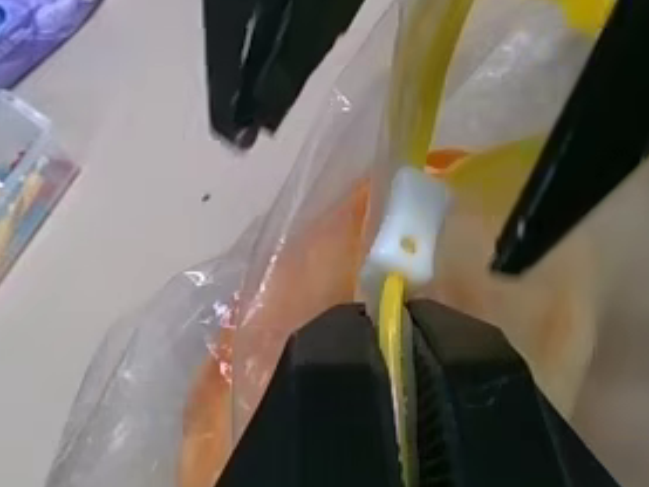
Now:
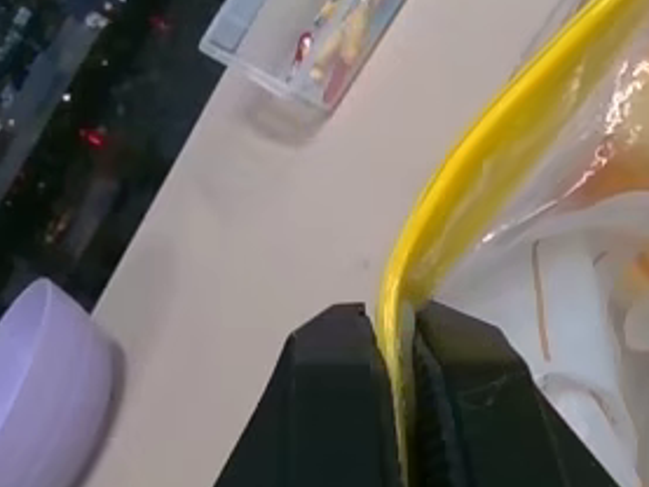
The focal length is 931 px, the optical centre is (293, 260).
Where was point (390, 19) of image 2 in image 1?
[33, 231]
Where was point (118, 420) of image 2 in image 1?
out of view
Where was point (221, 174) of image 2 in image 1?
out of view
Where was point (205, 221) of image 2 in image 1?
out of view
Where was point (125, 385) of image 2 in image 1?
out of view
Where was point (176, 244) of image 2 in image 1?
out of view
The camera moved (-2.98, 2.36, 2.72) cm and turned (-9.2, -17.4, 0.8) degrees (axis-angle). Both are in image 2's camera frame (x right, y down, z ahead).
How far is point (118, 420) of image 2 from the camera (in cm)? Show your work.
Same point in image 1: out of view, so can't triangulate
Estimated depth: about 42.2 cm
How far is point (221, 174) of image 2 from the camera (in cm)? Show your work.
Same point in image 1: out of view, so can't triangulate
Estimated depth: about 47.7 cm
